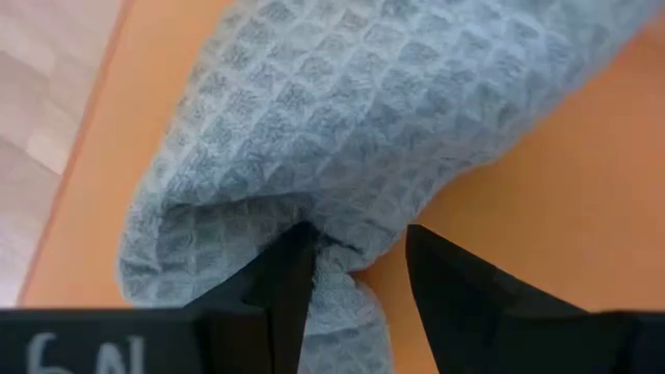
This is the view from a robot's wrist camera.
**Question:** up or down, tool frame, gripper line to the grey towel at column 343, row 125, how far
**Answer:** 43 millimetres up.

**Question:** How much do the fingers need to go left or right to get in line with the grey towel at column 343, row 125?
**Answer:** Something like 9 millimetres left.

